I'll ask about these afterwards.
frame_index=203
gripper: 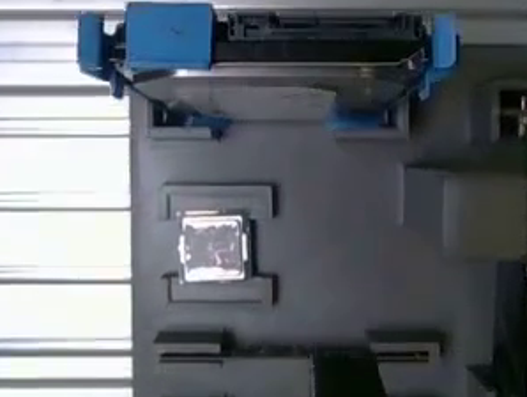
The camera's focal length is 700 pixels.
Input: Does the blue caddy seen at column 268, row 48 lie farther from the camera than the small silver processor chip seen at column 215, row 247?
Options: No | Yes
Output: No
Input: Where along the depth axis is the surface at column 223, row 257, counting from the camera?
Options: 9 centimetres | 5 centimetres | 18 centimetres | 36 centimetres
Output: 36 centimetres
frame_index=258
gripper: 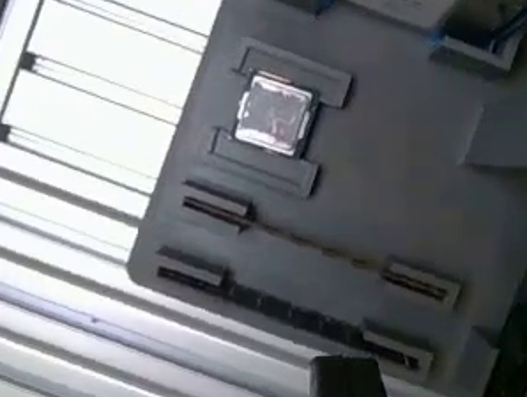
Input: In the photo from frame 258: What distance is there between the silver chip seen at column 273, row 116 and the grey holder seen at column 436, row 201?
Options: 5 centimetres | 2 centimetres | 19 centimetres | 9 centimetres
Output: 9 centimetres
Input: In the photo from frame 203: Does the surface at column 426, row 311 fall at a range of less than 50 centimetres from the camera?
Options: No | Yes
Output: Yes
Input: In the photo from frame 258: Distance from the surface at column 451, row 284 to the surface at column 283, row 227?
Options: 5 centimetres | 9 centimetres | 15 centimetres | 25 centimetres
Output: 9 centimetres
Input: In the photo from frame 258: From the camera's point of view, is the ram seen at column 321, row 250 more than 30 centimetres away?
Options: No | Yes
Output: Yes
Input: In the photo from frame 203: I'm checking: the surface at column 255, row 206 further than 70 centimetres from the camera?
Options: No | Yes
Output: No
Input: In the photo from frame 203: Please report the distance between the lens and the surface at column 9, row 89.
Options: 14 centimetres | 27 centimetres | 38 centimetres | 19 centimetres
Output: 38 centimetres
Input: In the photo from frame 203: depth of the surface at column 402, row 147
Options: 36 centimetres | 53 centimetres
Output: 36 centimetres
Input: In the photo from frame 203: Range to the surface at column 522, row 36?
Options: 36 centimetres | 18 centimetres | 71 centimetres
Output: 36 centimetres
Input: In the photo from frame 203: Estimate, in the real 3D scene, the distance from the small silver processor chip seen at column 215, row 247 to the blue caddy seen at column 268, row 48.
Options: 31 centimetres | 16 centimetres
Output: 16 centimetres
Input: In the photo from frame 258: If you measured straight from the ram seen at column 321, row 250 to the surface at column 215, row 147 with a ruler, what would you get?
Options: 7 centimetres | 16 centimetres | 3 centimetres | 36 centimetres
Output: 7 centimetres
